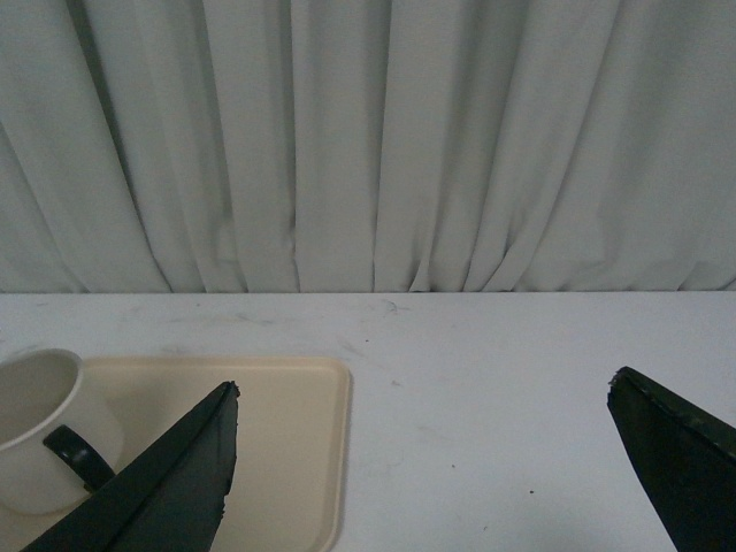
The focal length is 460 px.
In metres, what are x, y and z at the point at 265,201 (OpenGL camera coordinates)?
(-0.120, 0.092, -0.531)

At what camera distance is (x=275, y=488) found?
36.9cm

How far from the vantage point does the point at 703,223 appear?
0.551 m

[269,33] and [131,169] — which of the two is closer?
[269,33]

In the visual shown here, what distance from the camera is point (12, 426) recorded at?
33.9 cm

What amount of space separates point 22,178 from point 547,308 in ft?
2.152

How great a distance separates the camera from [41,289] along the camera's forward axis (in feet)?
2.085

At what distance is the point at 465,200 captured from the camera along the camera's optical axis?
0.540 metres

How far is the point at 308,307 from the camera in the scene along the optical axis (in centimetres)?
60.5

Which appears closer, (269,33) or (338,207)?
(269,33)

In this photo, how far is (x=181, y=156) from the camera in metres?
0.491

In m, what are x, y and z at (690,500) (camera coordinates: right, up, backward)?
(0.055, -0.038, -0.078)

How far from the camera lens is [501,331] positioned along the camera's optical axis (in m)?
0.557

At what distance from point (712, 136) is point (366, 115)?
37.1cm

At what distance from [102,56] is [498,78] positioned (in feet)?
1.325

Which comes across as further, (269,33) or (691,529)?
(269,33)

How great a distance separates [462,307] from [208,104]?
0.386 metres

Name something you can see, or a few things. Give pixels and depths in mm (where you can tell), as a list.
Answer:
- mug [35,426]
- plate [254,438]: 413 mm
